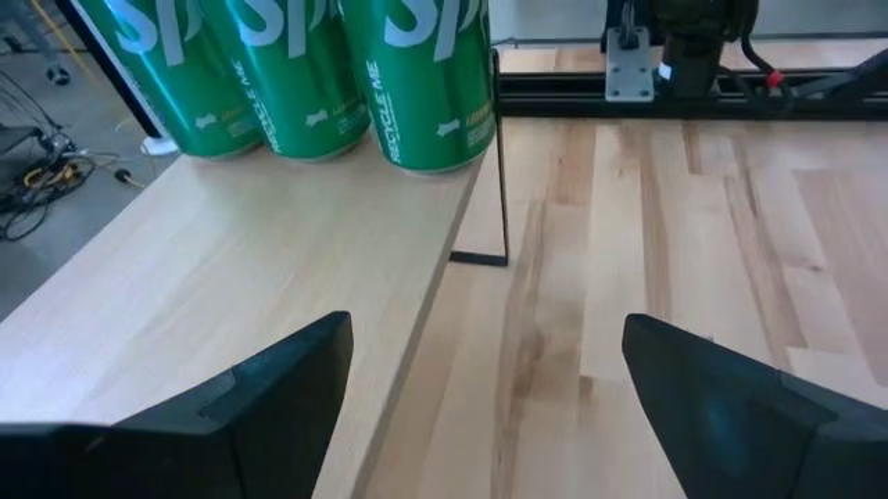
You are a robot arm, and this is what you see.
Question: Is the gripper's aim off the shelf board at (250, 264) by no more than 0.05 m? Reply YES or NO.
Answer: NO

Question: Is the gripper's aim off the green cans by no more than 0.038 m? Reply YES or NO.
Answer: NO

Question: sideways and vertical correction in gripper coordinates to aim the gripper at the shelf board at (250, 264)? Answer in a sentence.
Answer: It's 0.104 m left and 0.021 m down.

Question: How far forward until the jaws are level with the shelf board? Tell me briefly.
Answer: Roughly 0.100 m.

